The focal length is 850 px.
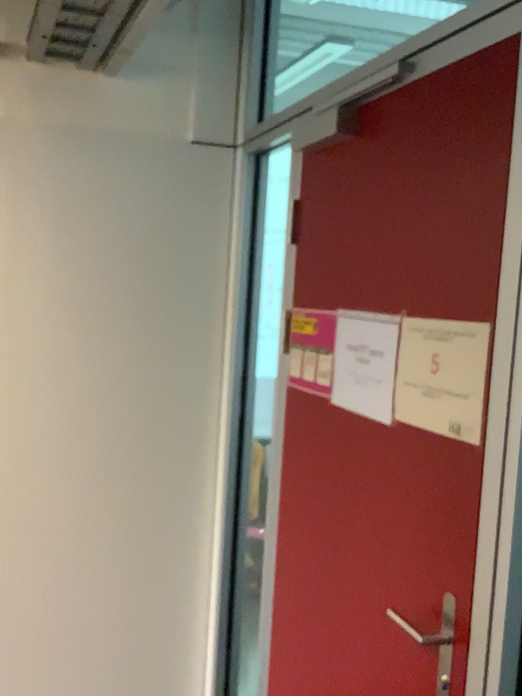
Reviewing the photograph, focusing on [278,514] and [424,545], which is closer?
[424,545]

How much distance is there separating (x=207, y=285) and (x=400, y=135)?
1.21 metres

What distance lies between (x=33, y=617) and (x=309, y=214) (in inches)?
63.3

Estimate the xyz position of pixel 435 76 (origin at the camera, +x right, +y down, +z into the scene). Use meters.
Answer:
(0.34, -0.52, 1.66)

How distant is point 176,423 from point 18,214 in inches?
33.8

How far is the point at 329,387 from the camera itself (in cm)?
208

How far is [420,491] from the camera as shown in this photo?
5.41 feet

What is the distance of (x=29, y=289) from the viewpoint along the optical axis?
8.79 feet

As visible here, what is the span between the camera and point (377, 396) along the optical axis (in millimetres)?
1831

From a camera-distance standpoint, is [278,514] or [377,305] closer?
[377,305]

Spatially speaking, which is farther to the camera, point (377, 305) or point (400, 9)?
point (400, 9)

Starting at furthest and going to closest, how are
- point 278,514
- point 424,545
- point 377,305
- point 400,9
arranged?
point 400,9 → point 278,514 → point 377,305 → point 424,545

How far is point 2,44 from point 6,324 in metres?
0.84

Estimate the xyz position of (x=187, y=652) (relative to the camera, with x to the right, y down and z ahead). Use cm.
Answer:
(-26, 107, 295)

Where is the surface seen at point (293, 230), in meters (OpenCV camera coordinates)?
(0.09, -0.31, 2.28)

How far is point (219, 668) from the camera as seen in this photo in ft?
9.50

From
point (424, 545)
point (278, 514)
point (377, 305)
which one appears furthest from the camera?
point (278, 514)

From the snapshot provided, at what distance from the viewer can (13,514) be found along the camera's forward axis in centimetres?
271

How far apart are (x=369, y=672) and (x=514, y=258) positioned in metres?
0.96

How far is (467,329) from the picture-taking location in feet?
4.98

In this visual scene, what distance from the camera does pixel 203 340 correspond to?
9.48 feet

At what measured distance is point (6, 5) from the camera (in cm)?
234

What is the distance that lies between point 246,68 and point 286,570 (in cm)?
162
